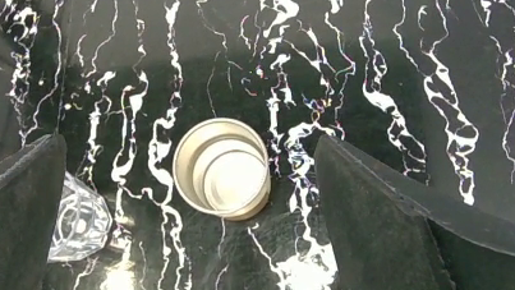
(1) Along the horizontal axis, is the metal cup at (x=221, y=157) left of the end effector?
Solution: no
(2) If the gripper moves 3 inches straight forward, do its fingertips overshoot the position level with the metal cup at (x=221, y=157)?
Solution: no
